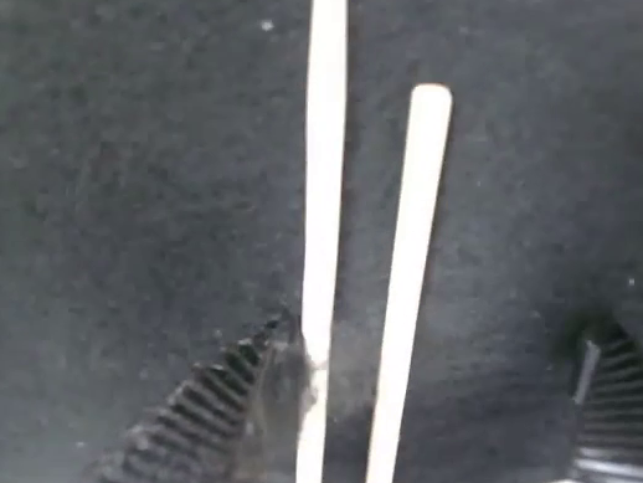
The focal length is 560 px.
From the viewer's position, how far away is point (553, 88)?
0.093 m

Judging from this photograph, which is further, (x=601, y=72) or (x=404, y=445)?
(x=404, y=445)

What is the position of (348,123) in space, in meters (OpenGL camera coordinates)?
(0.005, 0.021, -0.098)

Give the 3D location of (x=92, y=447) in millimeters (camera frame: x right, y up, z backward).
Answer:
(-55, -50, -137)

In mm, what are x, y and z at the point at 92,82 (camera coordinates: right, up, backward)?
(-39, 27, -98)

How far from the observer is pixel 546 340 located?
114 millimetres

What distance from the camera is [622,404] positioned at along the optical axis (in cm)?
8.9

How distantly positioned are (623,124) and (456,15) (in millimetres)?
34

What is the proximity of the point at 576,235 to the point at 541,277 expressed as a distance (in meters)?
0.010

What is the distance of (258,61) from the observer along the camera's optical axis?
0.094m

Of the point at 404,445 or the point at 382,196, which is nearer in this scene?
the point at 382,196

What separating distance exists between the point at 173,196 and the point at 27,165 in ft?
0.088

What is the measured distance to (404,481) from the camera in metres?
0.135

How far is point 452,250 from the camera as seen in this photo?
10.7 centimetres

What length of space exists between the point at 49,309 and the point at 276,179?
0.189ft

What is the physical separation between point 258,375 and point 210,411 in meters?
0.011

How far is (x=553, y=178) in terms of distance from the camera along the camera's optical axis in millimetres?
99

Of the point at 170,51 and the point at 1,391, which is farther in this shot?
the point at 1,391

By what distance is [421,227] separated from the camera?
105mm

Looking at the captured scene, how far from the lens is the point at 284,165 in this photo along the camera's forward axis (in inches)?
4.02
